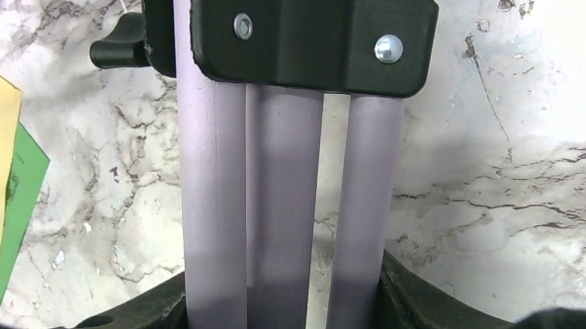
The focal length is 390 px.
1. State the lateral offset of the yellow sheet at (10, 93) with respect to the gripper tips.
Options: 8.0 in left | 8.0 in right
8.0 in left
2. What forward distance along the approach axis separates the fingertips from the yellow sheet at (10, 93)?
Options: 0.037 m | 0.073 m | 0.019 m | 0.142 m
0.142 m
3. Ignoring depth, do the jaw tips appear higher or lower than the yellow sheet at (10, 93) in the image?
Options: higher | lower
lower
